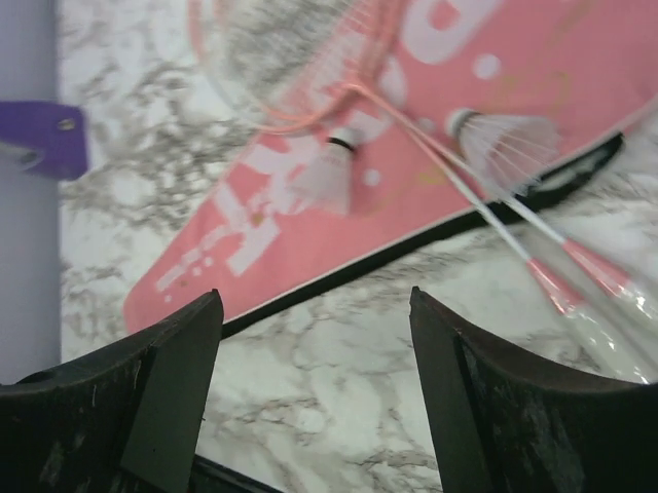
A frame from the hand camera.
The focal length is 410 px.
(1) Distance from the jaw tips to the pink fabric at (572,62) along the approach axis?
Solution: The approach-axis offset between the TCP and the pink fabric at (572,62) is 20.1 centimetres.
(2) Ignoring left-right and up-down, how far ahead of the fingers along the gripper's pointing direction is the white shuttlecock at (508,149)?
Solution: The forward distance from the fingertips along the gripper's axis to the white shuttlecock at (508,149) is 16.4 centimetres.
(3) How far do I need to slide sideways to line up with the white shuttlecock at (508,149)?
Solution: The left-right offset of the white shuttlecock at (508,149) with respect to the end effector is 13.7 centimetres to the right.
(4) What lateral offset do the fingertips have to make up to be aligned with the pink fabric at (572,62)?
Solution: I need to move sideways to line up with the pink fabric at (572,62), and the move is 17.8 centimetres to the right.
